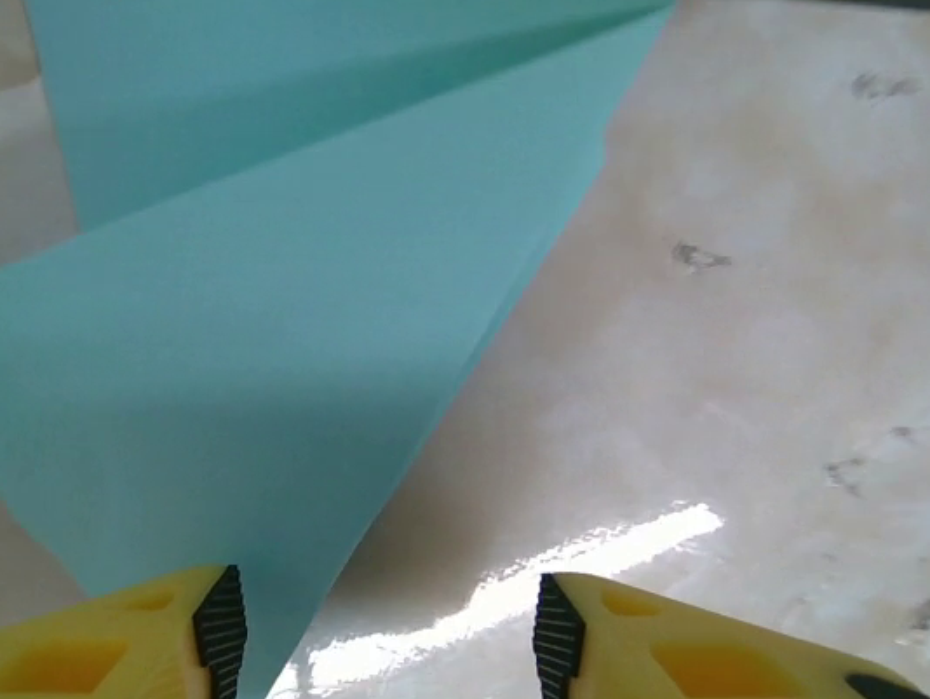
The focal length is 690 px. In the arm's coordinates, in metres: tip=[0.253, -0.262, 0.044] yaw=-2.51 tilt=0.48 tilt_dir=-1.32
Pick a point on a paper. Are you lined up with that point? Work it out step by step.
Paper: at (333, 133)
Where the gripper would land: (358, 539)
Gap right in the picture ≈ -0.005 m
Gap up in the picture ≈ 0.073 m
Picture right, in the arm's axes = (cos(yaw), sin(yaw)) = (cos(-2.51), sin(-2.51)) = (-0.807, -0.590)
Picture up, in the arm's axes = (-sin(yaw), cos(yaw)) = (0.590, -0.807)
Move = gap right × picture right + gap up × picture up = -0.005 × (-0.807, -0.590) + 0.073 × (0.590, -0.807) = (0.047, -0.056) m
New position = tip + move = (0.253, -0.262) + (0.047, -0.056) = (0.300, -0.318) m
Length of the move = √(0.047² + (-0.056)²) = 0.073 m
Lined up (within 0.02 m)? 0.073 ≥ 0.02, so no
